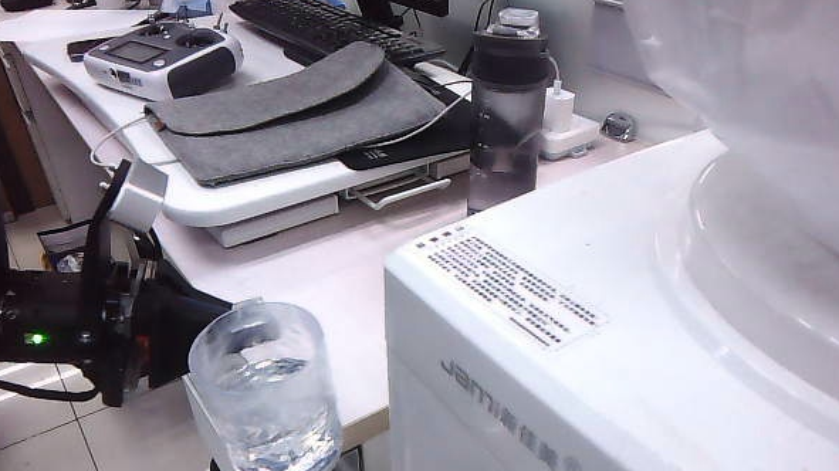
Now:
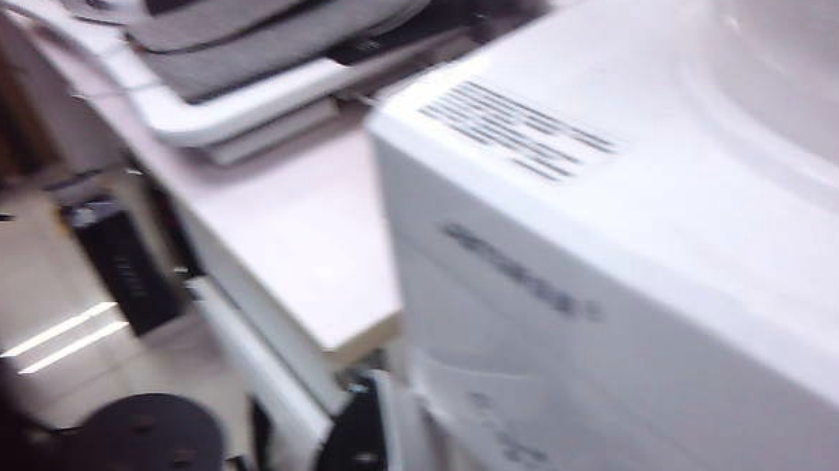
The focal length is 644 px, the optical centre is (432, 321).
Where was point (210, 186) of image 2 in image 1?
[213, 265]
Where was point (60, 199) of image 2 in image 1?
[48, 243]
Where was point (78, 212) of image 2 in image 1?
[66, 259]
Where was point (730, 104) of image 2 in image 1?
[699, 294]
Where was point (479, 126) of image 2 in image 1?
[482, 281]
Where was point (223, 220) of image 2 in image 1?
hidden
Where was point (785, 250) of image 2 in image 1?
[737, 439]
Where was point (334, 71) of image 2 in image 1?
[343, 174]
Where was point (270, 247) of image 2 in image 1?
hidden
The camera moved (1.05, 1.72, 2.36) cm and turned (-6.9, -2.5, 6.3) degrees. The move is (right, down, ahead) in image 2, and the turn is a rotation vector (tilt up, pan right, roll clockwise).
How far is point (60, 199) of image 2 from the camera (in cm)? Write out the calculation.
In image 1: (48, 243)
Lens distortion: small
Without the rotation = (48, 243) rotated by (6.9, 2.5, -6.3) degrees = (68, 207)
Disparity in x = 68 - 60 = 8 px, too small to triangulate
Depth by eye ≈ 142.2 cm
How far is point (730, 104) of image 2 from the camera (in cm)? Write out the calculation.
In image 1: (699, 294)
Lens distortion: small
Without the rotation = (699, 294) rotated by (6.9, 2.5, -6.3) degrees = (728, 182)
Disparity in y = 182 - 104 = 78 px
Pixels from centre = 182 - 321 = -139 px
Depth = (focal length * move down - pixels from centre * move ahead) / disparity = (644 * 1.72 - (-139) * 2.36) / 78 = (1107.68 - (-328.04)) / 78 = 1435.72 / 78 = 18.4 cm
